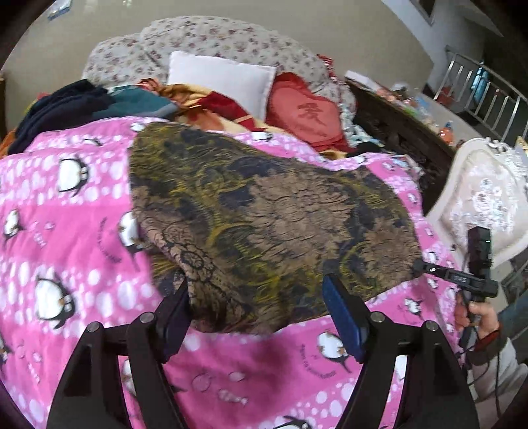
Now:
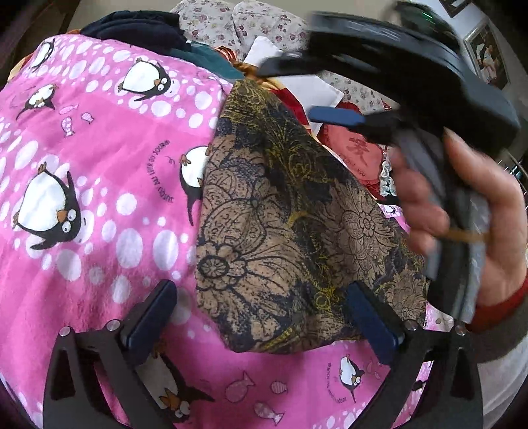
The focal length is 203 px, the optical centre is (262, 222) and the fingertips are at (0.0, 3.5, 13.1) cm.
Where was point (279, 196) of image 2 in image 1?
[193, 224]
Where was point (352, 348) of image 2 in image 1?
[332, 321]
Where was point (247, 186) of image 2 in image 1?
[164, 229]
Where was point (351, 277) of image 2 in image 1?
[301, 260]
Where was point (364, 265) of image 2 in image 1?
[317, 241]
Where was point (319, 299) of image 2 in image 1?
[261, 292]
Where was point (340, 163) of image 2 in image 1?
[258, 157]
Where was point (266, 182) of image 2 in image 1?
[177, 220]
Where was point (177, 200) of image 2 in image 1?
[124, 258]
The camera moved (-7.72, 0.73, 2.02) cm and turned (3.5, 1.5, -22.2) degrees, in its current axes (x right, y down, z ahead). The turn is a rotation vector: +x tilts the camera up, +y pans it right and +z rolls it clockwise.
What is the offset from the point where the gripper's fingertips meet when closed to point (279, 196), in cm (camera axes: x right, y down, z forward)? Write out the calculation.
Match in image 1: (193, 224)
Lens distortion: small
Without the rotation = (193, 224) rotated by (-3.5, -1.5, 22.2) degrees = (189, 209)
Shift in x = 189 − 279 = -90 px
Pixels from centre = 189 − 262 = -73 px
Depth = (focal length × move right − pixels from centre × move ahead) / shift = (203 × (-7.72) − (-73) × 2.02) / (-90) = (-1567.16 − (-147.46)) / (-90) = -1419.7 / (-90) = 15.8 cm
Right of the camera = (x − centre x) × depth / focal length = (279 − 262) × 15.8 / 203 = 1.3 cm
Down from the camera = (y − centre y) × depth / focal length = (196 − 222) × 15.8 / 203 = -2.0 cm
From the fingertips = (right, down, depth) − fingertips = (1.3, -2.0, 15.8) − (0.0, 3.5, 13.1) = (1.3, -5.5, 2.7) cm
Between the fingers? no
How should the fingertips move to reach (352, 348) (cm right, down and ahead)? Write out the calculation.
Match in image 1: (332, 321)
Lens distortion: too large to triangulate
Estimated depth ≈ 17.7 cm
Right of the camera ≈ 10.0 cm
Down from the camera ≈ 14.0 cm
From the fingertips = (right, down, depth) − fingertips = (10.0, 14.0, 17.7) − (0.0, 3.5, 13.1) = (10.0, 10.5, 4.6) cm
Between the fingers? no
